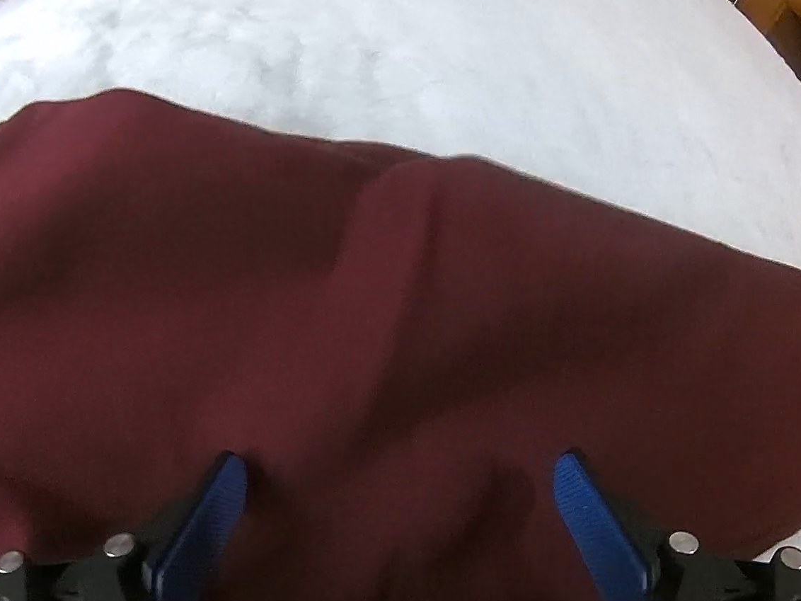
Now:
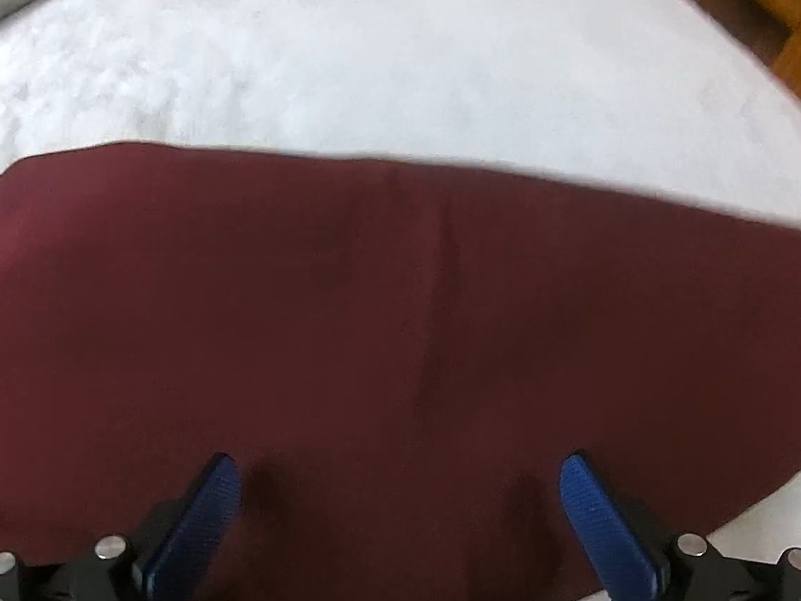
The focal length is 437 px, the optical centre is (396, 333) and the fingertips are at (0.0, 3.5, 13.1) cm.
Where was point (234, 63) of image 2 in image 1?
[361, 29]
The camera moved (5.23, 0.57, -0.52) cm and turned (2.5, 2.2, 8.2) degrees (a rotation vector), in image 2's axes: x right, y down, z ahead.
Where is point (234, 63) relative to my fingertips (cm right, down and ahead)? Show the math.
In image 1: (361, 29)
Lens distortion: too large to triangulate
Depth by eye ~ 23.8 cm
Right of the camera ~ -10.9 cm
Down from the camera ~ -18.2 cm
From the fingertips = (right, down, depth) - fingertips = (-10.9, -18.2, 23.8) - (0.0, 3.5, 13.1) = (-10.9, -21.7, 10.7) cm
Between the fingers? no
